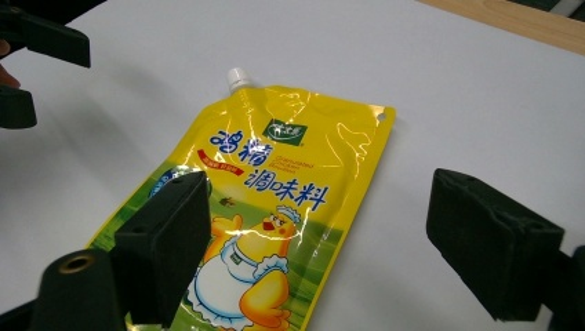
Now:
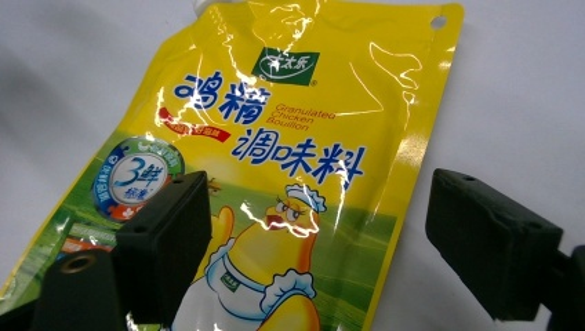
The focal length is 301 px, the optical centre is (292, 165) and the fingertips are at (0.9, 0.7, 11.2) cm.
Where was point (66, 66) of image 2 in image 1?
[132, 113]
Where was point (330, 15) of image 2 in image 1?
[316, 104]
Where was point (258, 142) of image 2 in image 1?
[262, 178]
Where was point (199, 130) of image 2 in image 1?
[223, 166]
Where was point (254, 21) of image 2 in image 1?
[267, 101]
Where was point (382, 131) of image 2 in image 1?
[341, 178]
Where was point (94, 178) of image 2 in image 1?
[150, 190]
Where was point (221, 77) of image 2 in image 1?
[242, 134]
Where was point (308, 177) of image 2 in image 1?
[291, 202]
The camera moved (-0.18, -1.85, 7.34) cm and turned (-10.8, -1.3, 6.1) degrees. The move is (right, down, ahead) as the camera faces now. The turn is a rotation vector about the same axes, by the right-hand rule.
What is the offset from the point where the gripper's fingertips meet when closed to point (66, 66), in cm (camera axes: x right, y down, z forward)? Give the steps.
Match in image 1: (132, 113)
Lens distortion: small
Without the rotation = (132, 113) rotated by (10.8, 1.3, -6.1) degrees = (126, 71)
Shift in x = 126 − 66 = 60 px
Pixels from centre = 126 − 292 = -166 px
Depth = (focal length × move right − pixels from centre × move ahead) / shift = (301 × (-0.18) − (-166) × 7.34) / 60 = (-54.18 − (-1218.44)) / 60 = 1164.26 / 60 = 19.4 cm
Right of the camera ≈ -14.7 cm
Down from the camera ≈ -6.5 cm
Offset = (right, down, depth) − fingertips = (-14.7, -6.5, 19.4) − (0.9, 0.7, 11.2) = (-15.6, -7.2, 8.2) cm
Is that point where the fingertips would close? no
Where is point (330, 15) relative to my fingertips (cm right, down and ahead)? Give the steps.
Match in image 1: (316, 104)
Lens distortion: small
Without the rotation = (316, 104) rotated by (10.8, 1.3, -6.1) degrees = (314, 39)
Shift in y = 39 − 15 = 24 px
Pixels from centre = 39 − 165 = -126 px
Depth = (focal length × move down − pixels from centre × move ahead) / shift = (301 × (-1.85) − (-126) × 7.34) / 24 = (-556.85 − (-924.84)) / 24 = 367.99 / 24 = 15.3 cm
Right of the camera = (x − centre x) × depth / focal length = (330 − 292) × 15.3 / 301 = 1.9 cm
Down from the camera = (y − centre y) × depth / focal length = (15 − 165) × 15.3 / 301 = -7.6 cm
Offset = (right, down, depth) − fingertips = (1.9, -7.6, 15.3) − (0.9, 0.7, 11.2) = (1.0, -8.3, 4.1) cm
Is that point where the fingertips would close? no
